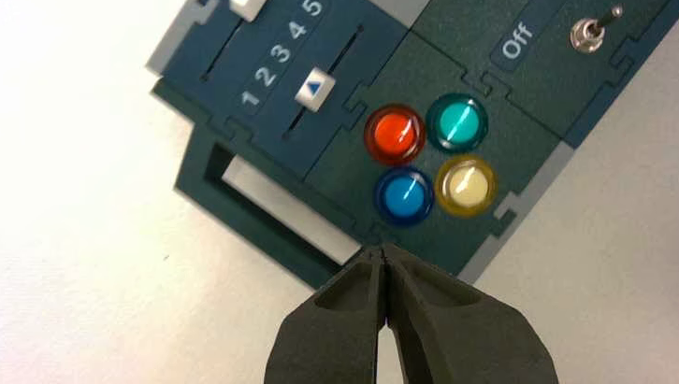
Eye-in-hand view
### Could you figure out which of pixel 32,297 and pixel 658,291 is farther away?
pixel 32,297

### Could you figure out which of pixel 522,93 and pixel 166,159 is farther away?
pixel 166,159

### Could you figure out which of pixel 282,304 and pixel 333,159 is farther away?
pixel 282,304

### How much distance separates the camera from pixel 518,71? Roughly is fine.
about 209 mm

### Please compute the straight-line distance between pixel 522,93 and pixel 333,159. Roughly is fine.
about 106 mm

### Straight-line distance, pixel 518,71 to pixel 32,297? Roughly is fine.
about 408 mm

